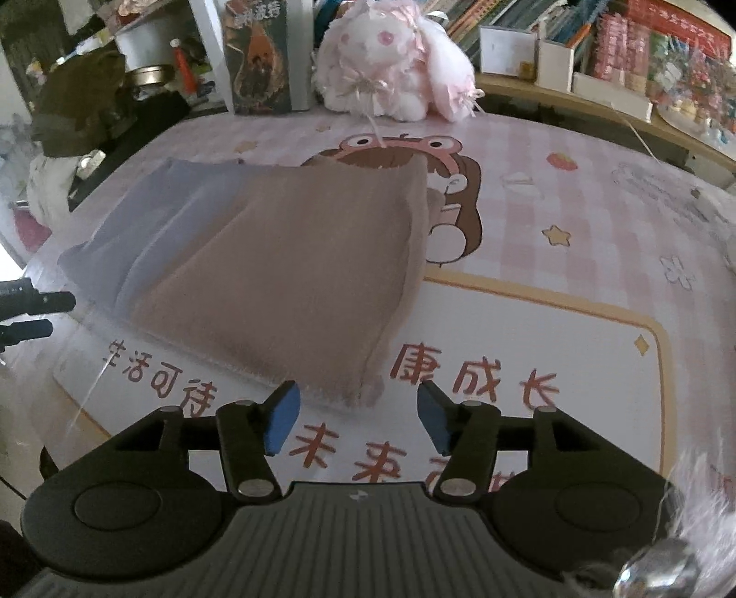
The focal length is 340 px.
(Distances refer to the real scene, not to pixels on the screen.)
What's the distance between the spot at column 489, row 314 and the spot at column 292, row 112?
Around 454 millimetres
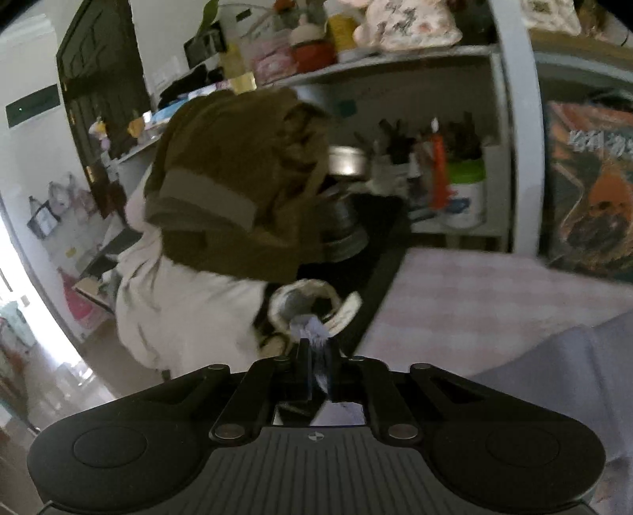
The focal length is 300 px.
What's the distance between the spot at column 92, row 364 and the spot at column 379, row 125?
Around 1972 millimetres
